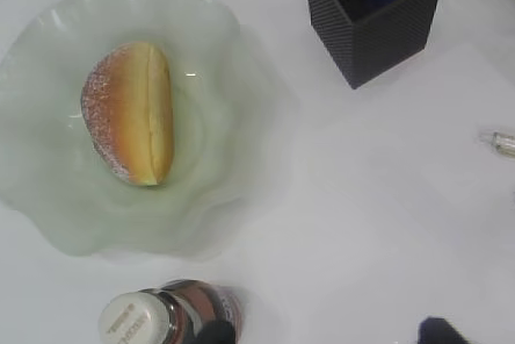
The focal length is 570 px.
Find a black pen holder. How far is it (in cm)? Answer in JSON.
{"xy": [369, 34], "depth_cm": 38.8}
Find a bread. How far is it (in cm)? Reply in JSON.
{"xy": [127, 98], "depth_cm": 41.9}
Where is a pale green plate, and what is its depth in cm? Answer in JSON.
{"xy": [48, 171], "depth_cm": 45.1}
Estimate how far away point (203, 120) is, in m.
0.475
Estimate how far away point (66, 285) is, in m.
0.458
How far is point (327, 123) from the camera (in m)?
0.469
